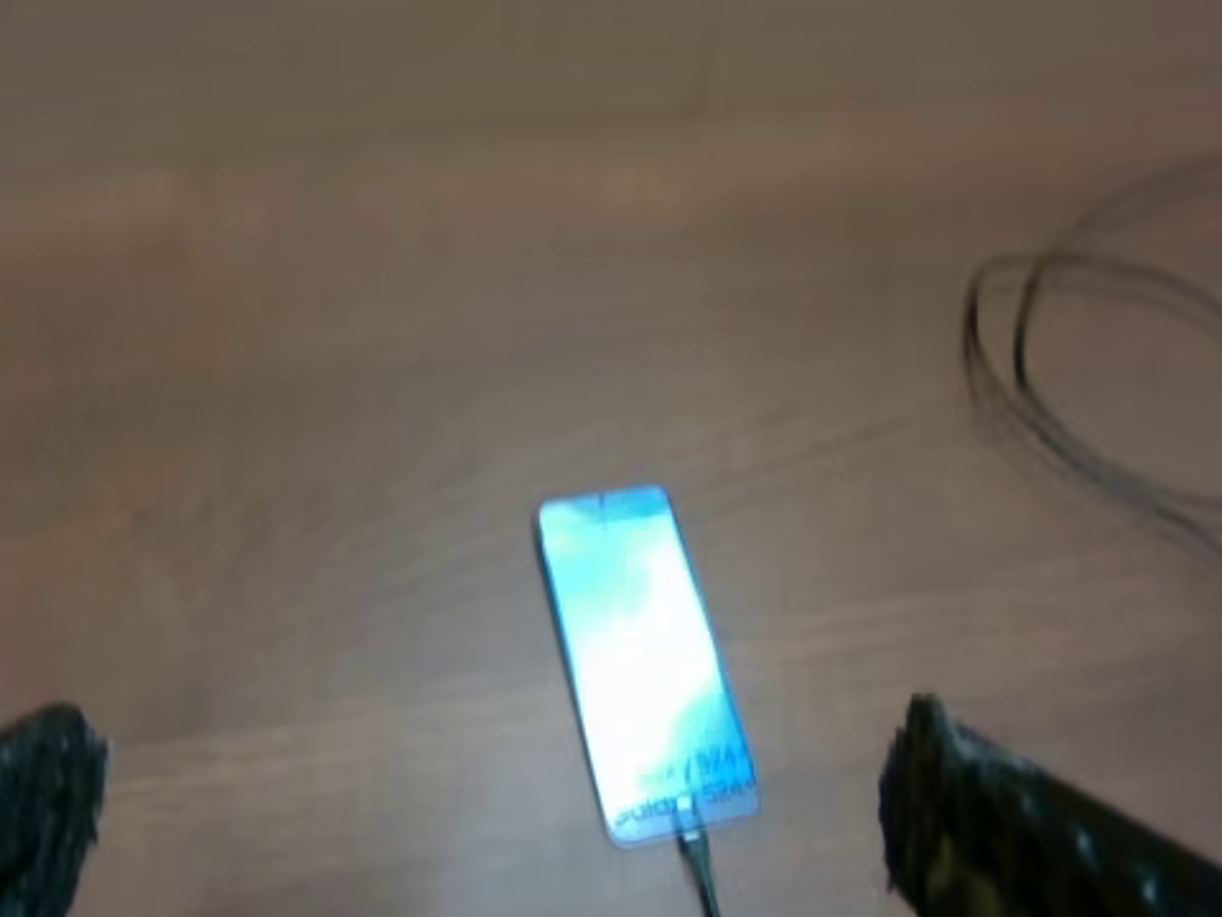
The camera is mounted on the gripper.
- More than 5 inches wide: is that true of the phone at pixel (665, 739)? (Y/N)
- N
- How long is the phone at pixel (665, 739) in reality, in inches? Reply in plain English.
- The span of the phone at pixel (665, 739) along its longest direction is 6.7 inches.
